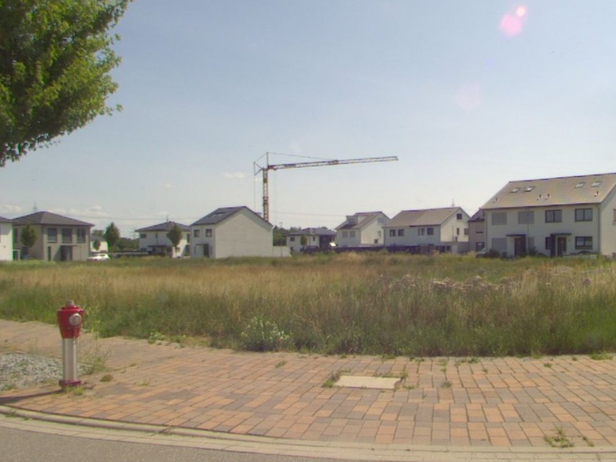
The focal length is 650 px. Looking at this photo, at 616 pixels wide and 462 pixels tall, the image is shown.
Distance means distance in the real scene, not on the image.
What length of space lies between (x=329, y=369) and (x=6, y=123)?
15.9 ft

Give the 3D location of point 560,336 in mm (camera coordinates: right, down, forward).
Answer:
(3538, 1426, 8808)

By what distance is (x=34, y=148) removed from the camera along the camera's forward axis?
30.0 feet

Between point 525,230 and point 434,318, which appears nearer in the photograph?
point 434,318

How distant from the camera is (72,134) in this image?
9289 millimetres

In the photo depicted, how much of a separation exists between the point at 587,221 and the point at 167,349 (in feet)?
213

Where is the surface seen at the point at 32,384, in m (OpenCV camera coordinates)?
(-3.25, 1.77, 8.02)

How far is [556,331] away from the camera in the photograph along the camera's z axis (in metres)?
9.41

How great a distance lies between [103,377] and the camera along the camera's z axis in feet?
26.6

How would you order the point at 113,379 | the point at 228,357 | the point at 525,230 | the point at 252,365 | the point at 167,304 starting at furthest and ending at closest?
the point at 525,230
the point at 167,304
the point at 228,357
the point at 252,365
the point at 113,379

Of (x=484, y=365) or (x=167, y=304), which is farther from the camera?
(x=167, y=304)

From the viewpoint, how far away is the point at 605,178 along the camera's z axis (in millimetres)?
70565

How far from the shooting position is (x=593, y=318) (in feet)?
32.2

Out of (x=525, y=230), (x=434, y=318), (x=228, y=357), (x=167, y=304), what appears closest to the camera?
(x=228, y=357)

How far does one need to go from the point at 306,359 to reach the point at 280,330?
5.25ft

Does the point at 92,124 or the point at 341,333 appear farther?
the point at 341,333

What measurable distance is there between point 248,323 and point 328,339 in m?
1.82

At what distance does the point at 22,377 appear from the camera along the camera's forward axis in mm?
8250

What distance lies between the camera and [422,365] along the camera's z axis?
842 cm

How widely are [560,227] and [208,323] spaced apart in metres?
64.0

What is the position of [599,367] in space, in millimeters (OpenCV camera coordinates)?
(3702, 1676, 7940)

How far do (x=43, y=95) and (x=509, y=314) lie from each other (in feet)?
23.6

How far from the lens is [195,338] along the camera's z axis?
1154 cm
